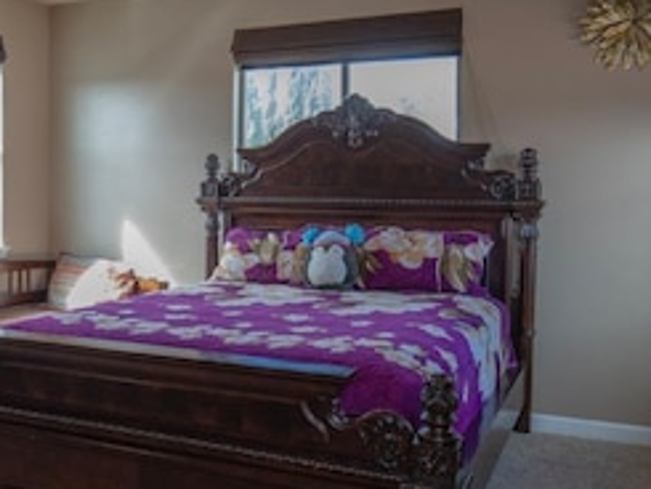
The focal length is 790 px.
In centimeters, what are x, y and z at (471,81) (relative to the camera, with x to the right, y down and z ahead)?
(82, -96, 467)

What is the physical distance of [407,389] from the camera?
8.25 ft

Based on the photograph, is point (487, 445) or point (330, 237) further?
point (330, 237)

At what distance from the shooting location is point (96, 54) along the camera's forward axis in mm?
5530

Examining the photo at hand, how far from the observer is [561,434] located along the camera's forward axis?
463 centimetres

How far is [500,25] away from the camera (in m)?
4.59

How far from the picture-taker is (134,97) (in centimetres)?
543

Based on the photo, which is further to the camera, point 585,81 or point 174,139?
point 174,139

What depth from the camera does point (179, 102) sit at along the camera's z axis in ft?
17.4

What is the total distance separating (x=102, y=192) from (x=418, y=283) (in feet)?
8.39

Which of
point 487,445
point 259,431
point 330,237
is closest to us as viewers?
point 259,431

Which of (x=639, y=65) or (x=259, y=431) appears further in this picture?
(x=639, y=65)

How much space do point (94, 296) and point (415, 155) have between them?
88.2 inches

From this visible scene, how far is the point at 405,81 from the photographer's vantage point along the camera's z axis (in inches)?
191

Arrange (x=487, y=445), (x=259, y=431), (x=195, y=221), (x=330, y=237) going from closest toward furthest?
(x=259, y=431) → (x=487, y=445) → (x=330, y=237) → (x=195, y=221)

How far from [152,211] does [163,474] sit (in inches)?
119

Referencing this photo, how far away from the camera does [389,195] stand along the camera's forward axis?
4.60 m

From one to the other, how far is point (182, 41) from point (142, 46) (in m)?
0.33

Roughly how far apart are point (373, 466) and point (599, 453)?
90.3 inches

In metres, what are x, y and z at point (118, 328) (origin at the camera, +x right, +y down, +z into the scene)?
(-0.82, 0.32, 3.04)

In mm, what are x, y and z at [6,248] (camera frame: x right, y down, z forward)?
(-2237, 27, 5310)

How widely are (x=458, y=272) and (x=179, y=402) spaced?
1970mm

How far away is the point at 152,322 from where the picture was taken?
3177 millimetres
